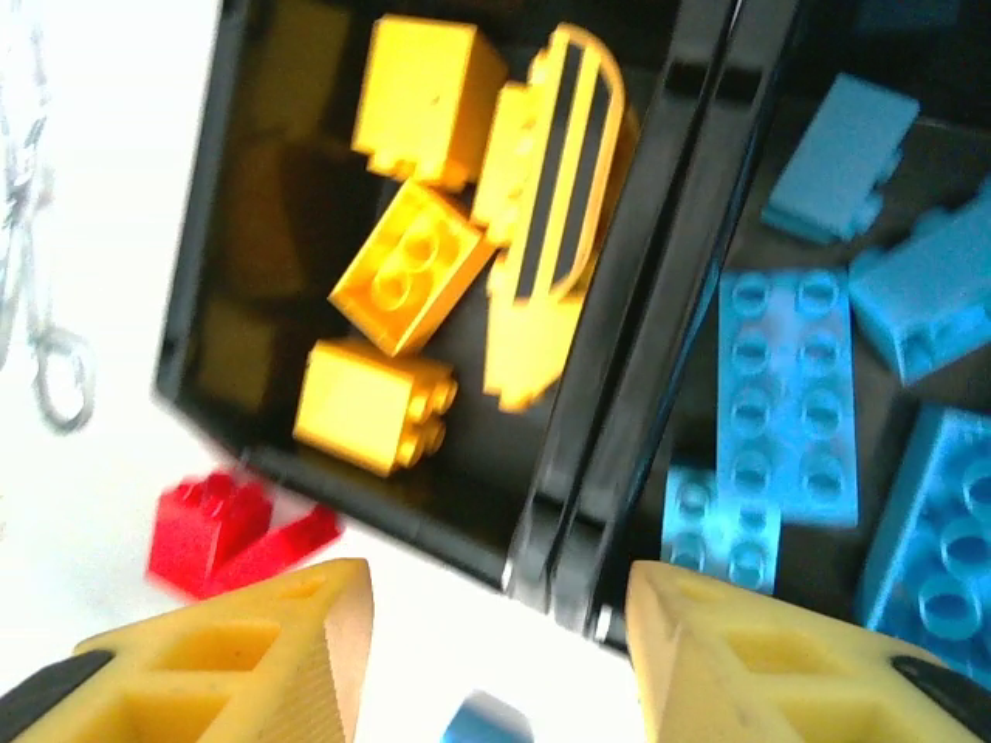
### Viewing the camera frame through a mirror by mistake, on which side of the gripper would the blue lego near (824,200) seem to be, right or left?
Left.

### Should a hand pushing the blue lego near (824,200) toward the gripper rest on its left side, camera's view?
No.

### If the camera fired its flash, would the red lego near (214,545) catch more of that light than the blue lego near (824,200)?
No.

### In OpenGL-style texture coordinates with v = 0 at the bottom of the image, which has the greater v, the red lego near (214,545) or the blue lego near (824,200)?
The blue lego.

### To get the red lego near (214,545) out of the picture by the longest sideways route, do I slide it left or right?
Right.

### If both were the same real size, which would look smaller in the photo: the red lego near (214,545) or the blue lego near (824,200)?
The red lego.

